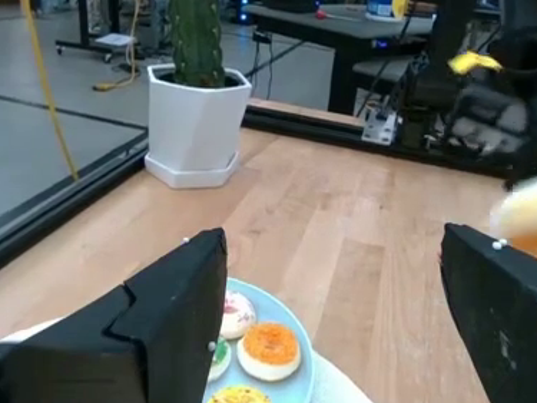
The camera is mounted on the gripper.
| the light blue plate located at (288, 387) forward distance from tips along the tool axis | 17 cm |
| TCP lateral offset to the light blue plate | left by 1 cm |
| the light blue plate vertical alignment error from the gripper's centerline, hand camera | down by 22 cm |
